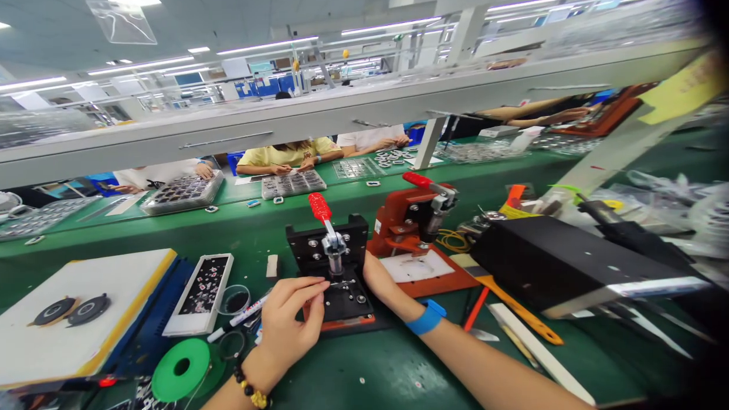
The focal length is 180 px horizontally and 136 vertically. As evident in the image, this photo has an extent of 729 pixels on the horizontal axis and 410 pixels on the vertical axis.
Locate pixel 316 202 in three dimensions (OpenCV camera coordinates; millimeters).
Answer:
(-60, -5, 228)

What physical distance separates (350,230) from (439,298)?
0.940ft

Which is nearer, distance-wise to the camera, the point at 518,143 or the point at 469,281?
the point at 469,281

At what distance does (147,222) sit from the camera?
0.50m

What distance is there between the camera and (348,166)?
0.96 m

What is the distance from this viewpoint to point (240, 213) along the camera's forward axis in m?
0.59

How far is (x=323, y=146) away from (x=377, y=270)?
92.2cm

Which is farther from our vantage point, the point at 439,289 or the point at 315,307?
the point at 439,289

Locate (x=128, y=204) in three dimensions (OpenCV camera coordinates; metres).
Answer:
(-1.146, -0.002, 0.578)

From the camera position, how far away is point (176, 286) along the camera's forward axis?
10.78 inches

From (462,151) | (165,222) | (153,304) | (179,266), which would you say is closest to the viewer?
(153,304)

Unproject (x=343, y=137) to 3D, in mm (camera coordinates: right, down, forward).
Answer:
(-137, -584, 1206)

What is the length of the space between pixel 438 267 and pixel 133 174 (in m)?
1.48

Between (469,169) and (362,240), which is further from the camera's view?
(469,169)

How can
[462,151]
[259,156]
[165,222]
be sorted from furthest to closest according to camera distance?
[462,151] > [259,156] > [165,222]

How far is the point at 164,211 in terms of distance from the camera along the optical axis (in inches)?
21.47

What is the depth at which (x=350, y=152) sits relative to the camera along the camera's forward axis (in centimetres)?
127.2

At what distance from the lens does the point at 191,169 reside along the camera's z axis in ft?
2.74

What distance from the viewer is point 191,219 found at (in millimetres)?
545

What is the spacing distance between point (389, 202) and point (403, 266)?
20.2cm

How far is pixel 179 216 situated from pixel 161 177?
549 mm

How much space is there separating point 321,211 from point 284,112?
0.555 ft

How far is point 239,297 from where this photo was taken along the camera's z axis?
1.048 feet
